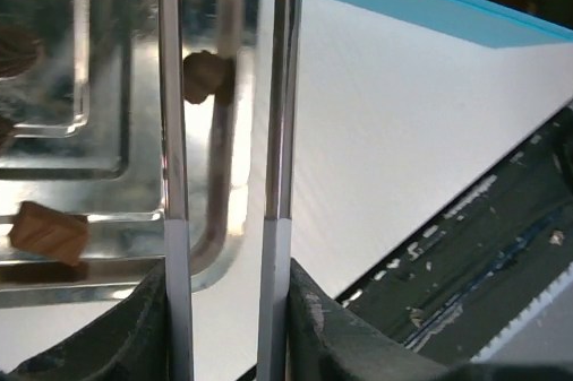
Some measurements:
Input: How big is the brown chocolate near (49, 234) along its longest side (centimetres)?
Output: 3.5
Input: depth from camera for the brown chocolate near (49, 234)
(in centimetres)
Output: 23.3
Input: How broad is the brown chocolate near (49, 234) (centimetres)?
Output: 2.2
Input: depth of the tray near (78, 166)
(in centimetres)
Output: 24.6
